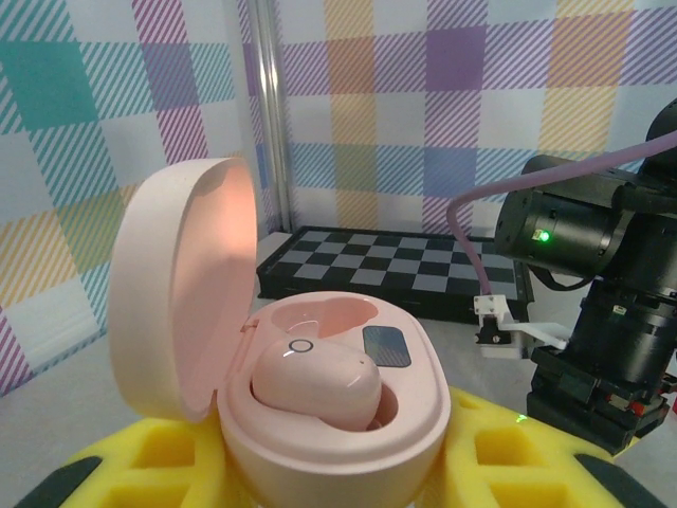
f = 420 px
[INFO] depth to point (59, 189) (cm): 49
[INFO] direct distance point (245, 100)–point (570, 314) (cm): 63
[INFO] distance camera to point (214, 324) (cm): 9
